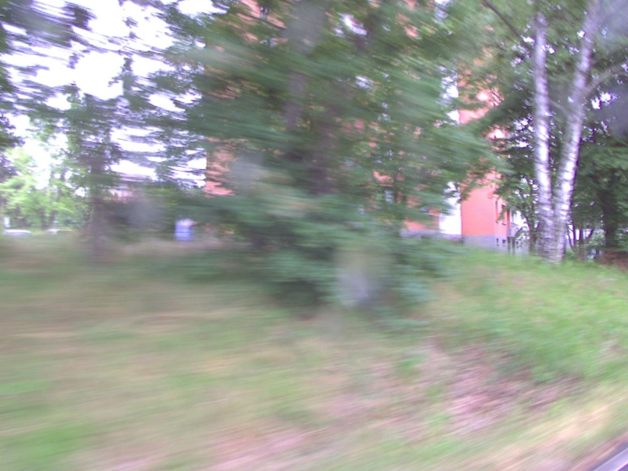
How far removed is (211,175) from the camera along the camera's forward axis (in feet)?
35.9

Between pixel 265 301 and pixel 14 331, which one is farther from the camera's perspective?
pixel 265 301

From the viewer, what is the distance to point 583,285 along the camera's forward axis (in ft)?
38.1

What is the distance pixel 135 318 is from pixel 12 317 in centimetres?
109

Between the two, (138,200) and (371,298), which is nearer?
(138,200)

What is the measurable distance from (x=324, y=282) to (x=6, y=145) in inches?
242

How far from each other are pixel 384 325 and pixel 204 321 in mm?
2308

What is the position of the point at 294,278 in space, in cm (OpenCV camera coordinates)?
(-23, 47, 612)

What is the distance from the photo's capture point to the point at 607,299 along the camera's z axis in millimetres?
10118

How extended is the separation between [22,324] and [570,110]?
13.5 meters

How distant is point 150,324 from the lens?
537 cm

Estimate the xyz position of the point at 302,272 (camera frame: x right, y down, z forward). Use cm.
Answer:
(-15, 41, 623)

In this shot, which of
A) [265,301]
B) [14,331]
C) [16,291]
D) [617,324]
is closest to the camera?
[14,331]

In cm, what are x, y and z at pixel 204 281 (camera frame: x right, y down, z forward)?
(-134, 54, 652)

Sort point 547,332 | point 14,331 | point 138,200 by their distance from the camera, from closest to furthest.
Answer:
point 14,331 < point 138,200 < point 547,332

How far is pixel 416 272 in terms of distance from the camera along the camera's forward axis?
24.8 feet

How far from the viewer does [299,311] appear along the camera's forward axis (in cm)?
660

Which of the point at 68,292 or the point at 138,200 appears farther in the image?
the point at 138,200

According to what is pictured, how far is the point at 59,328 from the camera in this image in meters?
4.89

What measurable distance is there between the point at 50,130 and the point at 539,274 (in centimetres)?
4238

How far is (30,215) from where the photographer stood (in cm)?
4154

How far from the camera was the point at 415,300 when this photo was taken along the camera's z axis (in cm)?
660

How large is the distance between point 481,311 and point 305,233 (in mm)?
2893
